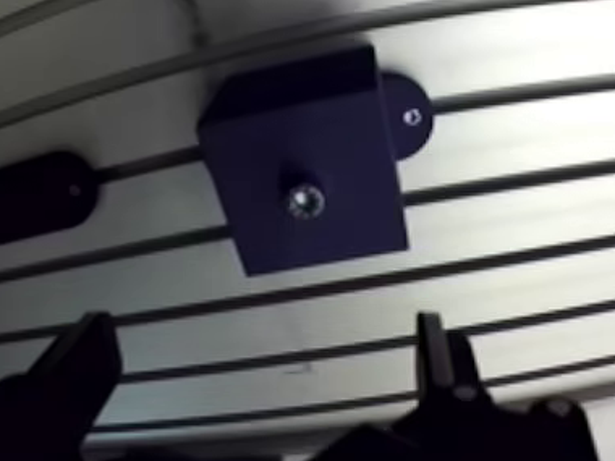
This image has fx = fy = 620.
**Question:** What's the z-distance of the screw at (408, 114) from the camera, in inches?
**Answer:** Close to 11.6 in.

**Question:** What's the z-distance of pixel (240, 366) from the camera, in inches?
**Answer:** Close to 16.1 in.

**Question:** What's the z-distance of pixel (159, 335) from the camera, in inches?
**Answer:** Close to 15.6 in.

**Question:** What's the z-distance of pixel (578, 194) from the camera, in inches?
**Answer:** Close to 12.7 in.

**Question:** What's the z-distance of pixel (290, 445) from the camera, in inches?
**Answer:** Close to 17.2 in.

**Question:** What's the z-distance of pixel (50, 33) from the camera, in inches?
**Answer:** Close to 11.6 in.

